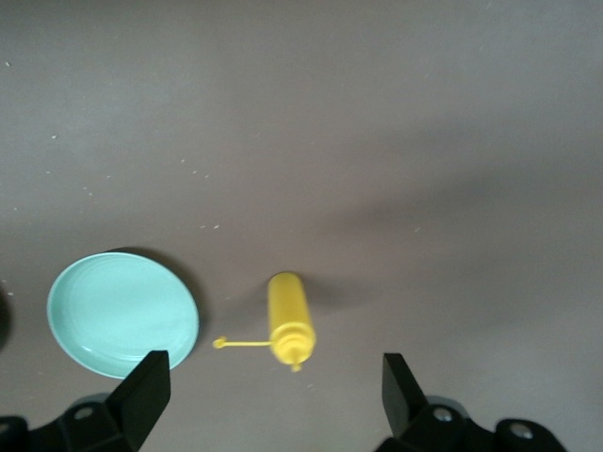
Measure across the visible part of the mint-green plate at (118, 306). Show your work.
Actual size ≈ 19.9 cm
Edges: (51, 328), (192, 299)
Size in pixels = √((192 - 51)² + (328 - 299)²) = 144 px
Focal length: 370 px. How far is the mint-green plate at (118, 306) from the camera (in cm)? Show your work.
Distance from the camera = focal length × actual size / size in pixels = 370 × 19.9 / 144 = 51.1 cm
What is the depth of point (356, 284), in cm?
52.6
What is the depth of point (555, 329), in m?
0.57
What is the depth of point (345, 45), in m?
0.43
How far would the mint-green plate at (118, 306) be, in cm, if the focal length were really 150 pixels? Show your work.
Distance from the camera = focal length × actual size / size in pixels = 150 × 19.9 / 144 = 20.7 cm
